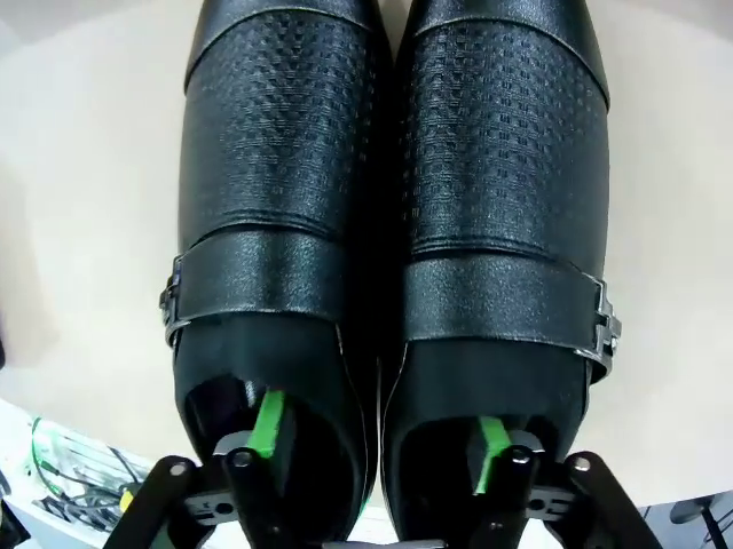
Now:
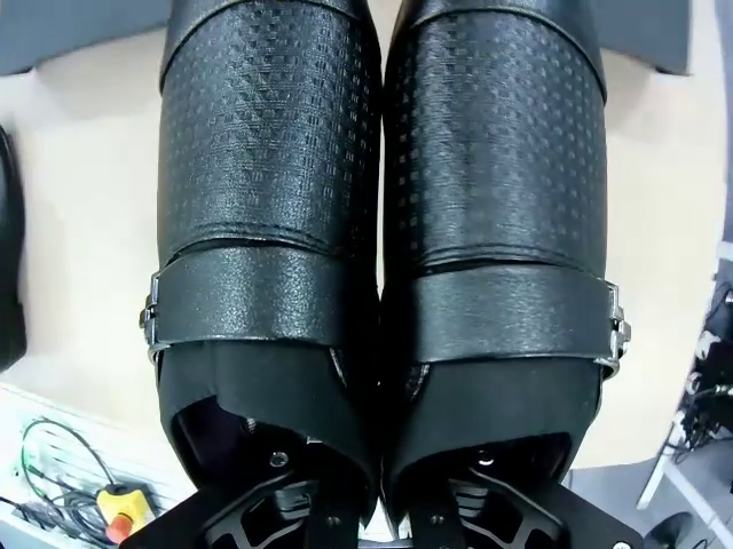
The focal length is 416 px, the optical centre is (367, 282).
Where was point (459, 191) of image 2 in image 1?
moved
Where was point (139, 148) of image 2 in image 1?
[108, 55]
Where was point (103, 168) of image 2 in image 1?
[58, 97]
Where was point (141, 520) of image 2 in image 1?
hidden
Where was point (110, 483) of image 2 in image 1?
[134, 480]
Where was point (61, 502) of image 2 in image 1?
[82, 502]
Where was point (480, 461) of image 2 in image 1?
moved
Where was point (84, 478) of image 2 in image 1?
[104, 471]
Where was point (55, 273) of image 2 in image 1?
[15, 262]
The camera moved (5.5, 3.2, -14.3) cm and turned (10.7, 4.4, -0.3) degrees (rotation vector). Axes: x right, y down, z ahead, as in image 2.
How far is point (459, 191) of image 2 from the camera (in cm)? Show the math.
Same point in image 1: it moved, so can't triangulate
Estimated depth ≈ 11.2 cm
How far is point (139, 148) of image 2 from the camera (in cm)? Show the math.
Same point in image 1: (108, 55)
Lens distortion: too large to triangulate
Estimated depth ≈ 30.9 cm
